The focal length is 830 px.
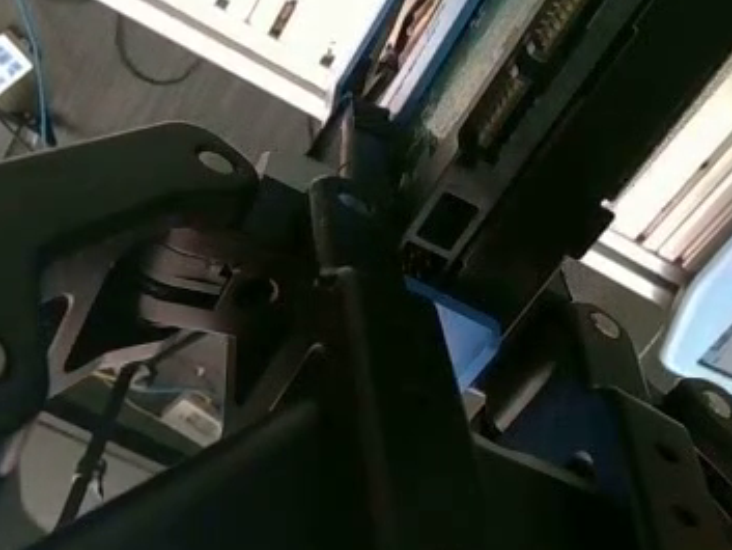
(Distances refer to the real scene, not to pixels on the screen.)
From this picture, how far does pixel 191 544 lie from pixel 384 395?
0.024 m

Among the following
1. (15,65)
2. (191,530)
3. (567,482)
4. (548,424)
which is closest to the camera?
(191,530)

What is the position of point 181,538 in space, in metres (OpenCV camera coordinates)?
(-0.015, 0.021, 0.067)

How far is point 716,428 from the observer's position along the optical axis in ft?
0.373

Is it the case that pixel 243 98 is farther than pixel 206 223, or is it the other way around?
pixel 243 98

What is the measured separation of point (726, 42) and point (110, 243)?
0.081 metres

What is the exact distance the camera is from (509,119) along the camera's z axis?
0.371 ft

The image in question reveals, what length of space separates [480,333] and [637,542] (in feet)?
0.155

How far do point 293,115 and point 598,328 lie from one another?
1.415m

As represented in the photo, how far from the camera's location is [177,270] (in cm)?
10.4

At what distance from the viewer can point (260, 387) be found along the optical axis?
0.106 meters

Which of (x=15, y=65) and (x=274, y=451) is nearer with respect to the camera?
(x=274, y=451)

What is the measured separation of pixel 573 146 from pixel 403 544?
0.066 meters

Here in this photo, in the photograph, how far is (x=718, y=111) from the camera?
57.5 centimetres

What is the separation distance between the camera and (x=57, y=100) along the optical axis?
1492 millimetres

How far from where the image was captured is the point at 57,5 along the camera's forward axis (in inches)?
54.87

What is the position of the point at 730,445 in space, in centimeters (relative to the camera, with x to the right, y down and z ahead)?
(5.0, 2.3, 11.2)

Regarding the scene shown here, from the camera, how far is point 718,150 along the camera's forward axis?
593 mm

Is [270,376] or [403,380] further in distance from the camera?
[270,376]

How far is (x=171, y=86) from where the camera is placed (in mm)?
1470

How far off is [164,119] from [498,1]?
1451mm

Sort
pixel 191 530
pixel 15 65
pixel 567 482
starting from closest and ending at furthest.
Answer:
pixel 191 530 < pixel 567 482 < pixel 15 65

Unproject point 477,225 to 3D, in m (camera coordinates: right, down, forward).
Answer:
(0.016, -0.007, 0.120)
